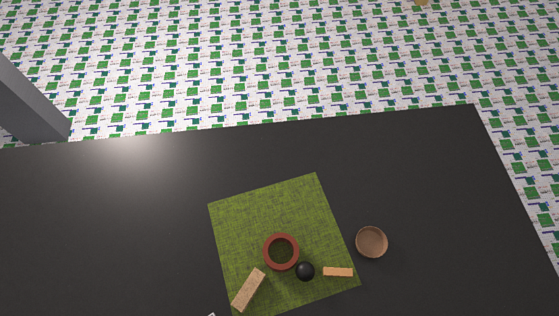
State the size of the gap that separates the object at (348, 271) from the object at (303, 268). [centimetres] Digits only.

2.5

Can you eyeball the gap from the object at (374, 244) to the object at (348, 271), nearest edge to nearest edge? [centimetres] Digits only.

5.3

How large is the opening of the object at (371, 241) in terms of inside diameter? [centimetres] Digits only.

9.2

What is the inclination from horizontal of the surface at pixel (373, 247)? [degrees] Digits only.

0

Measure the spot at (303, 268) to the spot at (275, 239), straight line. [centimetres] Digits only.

11.9

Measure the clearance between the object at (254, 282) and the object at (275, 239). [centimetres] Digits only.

2.4

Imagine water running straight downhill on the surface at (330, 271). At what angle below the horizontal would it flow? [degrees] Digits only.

1

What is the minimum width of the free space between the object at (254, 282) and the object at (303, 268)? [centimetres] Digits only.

8.5

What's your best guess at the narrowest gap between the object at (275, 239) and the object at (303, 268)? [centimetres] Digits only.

0.7

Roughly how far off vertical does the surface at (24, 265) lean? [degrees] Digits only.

90

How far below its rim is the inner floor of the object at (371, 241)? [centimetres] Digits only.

2.9

